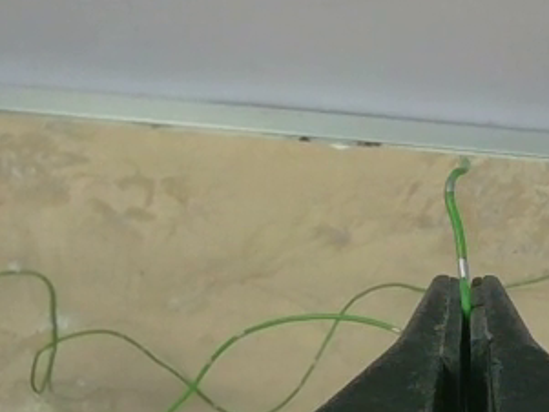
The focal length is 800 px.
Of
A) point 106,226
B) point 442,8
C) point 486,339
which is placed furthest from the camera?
point 106,226

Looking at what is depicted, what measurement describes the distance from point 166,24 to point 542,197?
262mm

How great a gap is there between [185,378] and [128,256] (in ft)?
0.29

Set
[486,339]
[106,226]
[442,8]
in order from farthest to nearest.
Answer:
[106,226], [442,8], [486,339]

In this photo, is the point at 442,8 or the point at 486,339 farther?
the point at 442,8

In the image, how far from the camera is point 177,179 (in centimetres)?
52.7

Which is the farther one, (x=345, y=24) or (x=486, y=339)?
(x=345, y=24)

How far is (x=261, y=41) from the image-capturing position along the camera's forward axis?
1.726 ft

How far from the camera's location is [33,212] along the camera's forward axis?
1.728ft

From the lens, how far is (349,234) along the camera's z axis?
0.49m

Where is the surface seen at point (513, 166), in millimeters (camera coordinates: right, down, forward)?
(154, -26, 499)

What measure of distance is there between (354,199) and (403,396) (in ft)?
1.37

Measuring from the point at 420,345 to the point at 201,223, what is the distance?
1.332 ft

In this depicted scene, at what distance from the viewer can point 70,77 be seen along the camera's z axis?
1.933ft

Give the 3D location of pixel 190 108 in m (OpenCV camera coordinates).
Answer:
(-0.053, -0.066, 0.565)

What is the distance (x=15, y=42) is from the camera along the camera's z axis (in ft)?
1.90

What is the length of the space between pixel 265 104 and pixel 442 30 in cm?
14.1

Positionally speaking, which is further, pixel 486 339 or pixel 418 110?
pixel 418 110

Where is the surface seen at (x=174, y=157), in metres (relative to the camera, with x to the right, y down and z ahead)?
(-0.060, -0.031, 0.537)

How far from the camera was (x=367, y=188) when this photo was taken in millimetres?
505

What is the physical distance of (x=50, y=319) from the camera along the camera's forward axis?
0.48 metres

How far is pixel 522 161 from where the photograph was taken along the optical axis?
50.0 cm

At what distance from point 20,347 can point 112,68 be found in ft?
0.65
